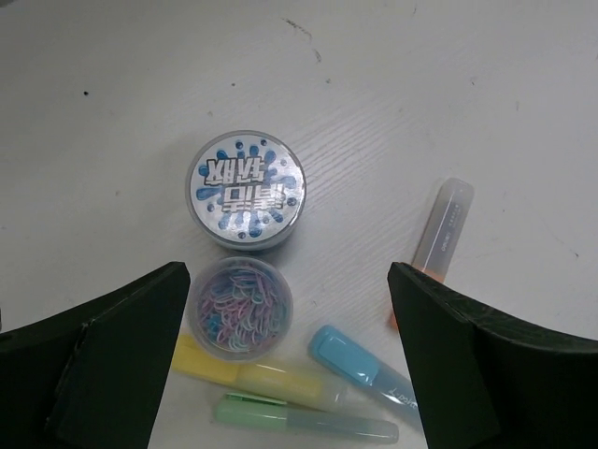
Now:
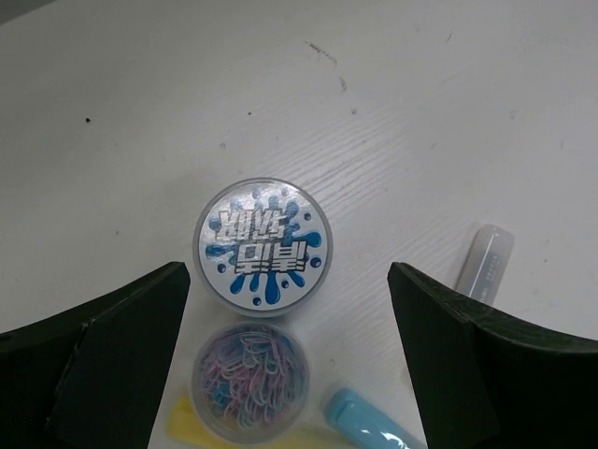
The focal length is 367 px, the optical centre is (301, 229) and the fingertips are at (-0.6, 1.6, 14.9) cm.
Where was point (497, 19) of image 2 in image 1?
out of view
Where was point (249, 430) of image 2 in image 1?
[240, 351]
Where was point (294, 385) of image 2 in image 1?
[278, 316]
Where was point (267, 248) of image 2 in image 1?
[249, 190]
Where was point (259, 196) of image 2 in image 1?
[241, 146]
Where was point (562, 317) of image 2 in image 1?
[518, 261]
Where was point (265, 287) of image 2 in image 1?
[249, 223]
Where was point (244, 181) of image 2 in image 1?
[228, 134]
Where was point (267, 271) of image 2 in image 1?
[250, 210]
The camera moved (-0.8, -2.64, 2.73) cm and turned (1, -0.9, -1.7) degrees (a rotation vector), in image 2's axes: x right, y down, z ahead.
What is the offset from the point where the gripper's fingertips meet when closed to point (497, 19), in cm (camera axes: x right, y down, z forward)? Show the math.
Same point in image 1: out of view, so can't triangulate
Depth by eye: about 27.4 cm
Right of the camera: about 14.8 cm
Down from the camera: about -15.9 cm
From the fingertips = (right, down, depth) - fingertips = (14.8, -15.9, 27.4) - (-0.6, 1.6, 14.9) = (15.4, -17.5, 12.5) cm
Between the fingers? no
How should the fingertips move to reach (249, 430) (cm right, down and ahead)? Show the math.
Same point in image 1: (240, 351)
Lens distortion: small
Without the rotation = (240, 351) rotated by (-1, 0.9, 1.7) degrees = (242, 356)
Shift in y = 356 - 430 = -74 px
Pixels from centre = 356 - 229 = 127 px
Depth = (focal length * move down - pixels from centre * move ahead) / shift = (367 * (-2.64) - 127 * 2.73) / (-74) = (-968.88 - 346.71) / (-74) = -1315.59 / (-74) = 17.8 cm
Right of the camera = (x - centre x) * depth / focal length = (249 - 301) * 17.8 / 367 = -2.5 cm
Down from the camera = (y - centre y) * depth / focal length = (430 - 229) * 17.8 / 367 = 9.7 cm
From the fingertips = (right, down, depth) - fingertips = (-2.5, 9.7, 17.8) - (-0.6, 1.6, 14.9) = (-1.9, 8.1, 2.9) cm
Between the fingers? no
